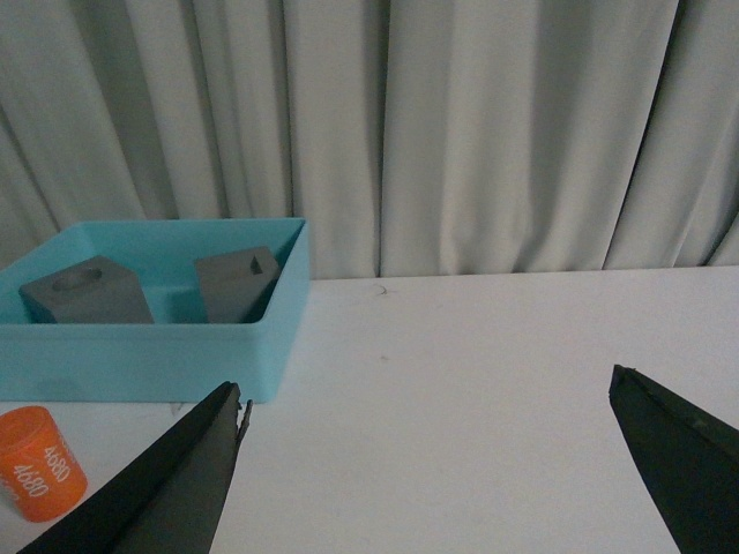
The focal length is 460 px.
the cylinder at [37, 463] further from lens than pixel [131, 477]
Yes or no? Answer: yes
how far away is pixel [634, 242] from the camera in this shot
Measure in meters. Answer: The camera is 0.633 m from pixel [634, 242].
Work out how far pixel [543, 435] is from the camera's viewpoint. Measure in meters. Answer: Roughly 0.416 m from the viewpoint.
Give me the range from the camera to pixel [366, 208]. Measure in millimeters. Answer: Approximately 606 mm.
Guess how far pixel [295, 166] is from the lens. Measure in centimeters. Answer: I'd say 56.6 cm.
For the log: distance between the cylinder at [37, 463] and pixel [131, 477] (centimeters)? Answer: approx 34.2 cm
